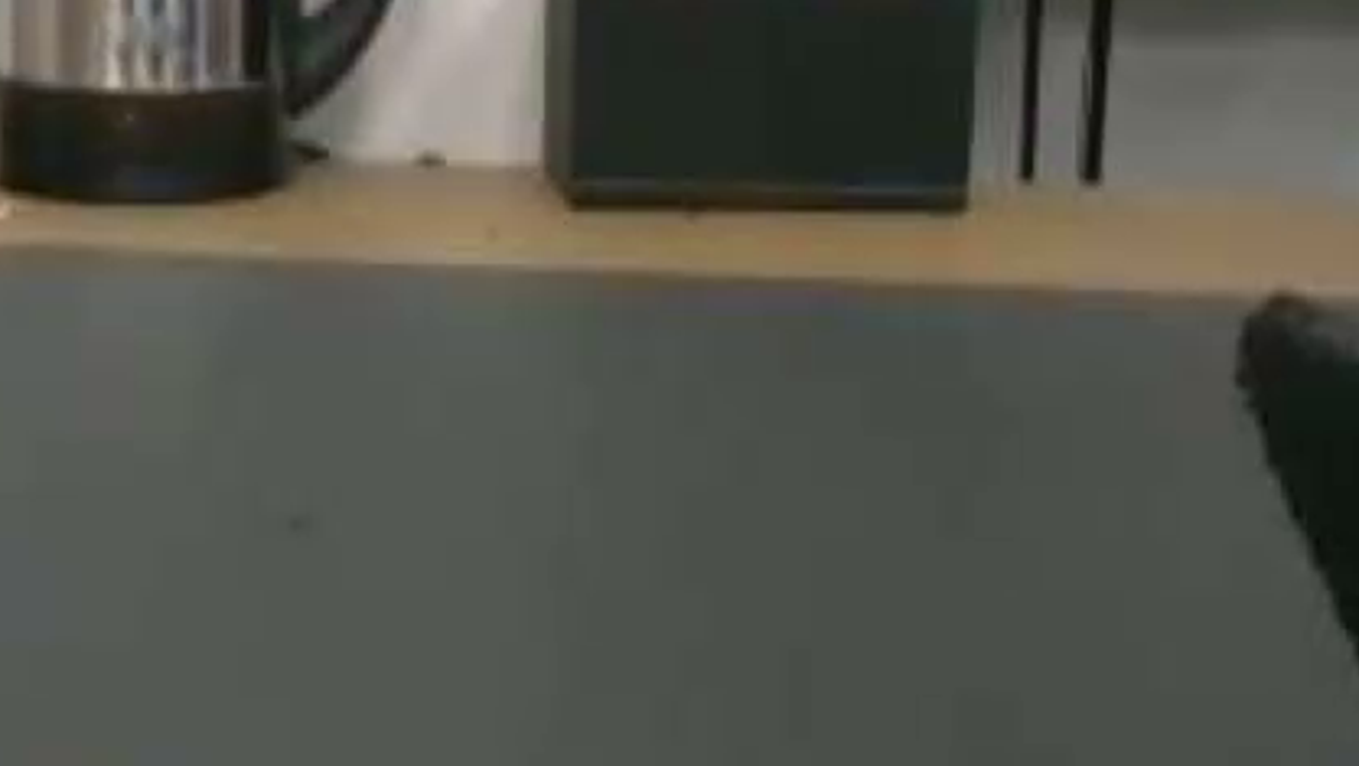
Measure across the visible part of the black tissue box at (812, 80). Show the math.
Real size ≈ 20.8 cm
Endpoints: (549, 74), (976, 85)
Apparent size = √((976 - 549)² + (85 - 74)²) = 427 px
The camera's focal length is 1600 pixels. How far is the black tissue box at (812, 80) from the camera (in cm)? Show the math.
Depth = focal length · real size / apparent size = 1600 · 20.8 / 427 = 77.9 cm
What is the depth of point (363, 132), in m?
0.90
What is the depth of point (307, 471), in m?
0.41
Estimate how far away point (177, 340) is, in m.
0.53
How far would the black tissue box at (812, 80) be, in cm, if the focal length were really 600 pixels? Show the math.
Depth = focal length · real size / apparent size = 600 · 20.8 / 427 = 29.2 cm
